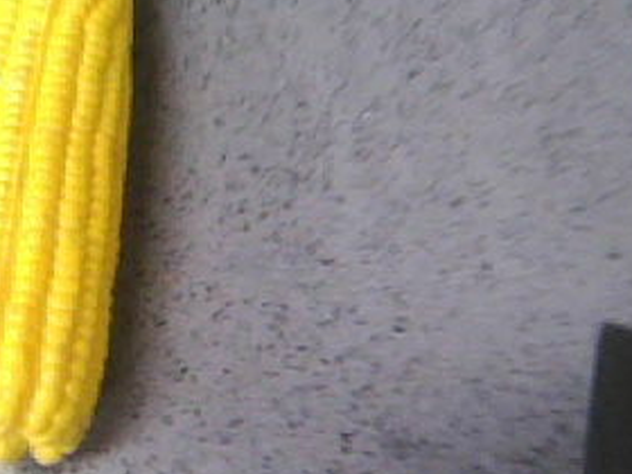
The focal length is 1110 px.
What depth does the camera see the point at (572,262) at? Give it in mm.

285 mm

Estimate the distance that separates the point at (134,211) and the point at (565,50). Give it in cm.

12.6 cm

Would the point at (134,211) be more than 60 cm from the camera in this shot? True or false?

False

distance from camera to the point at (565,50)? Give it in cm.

30.8 cm

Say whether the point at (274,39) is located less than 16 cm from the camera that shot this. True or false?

False

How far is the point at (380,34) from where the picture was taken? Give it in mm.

318 mm

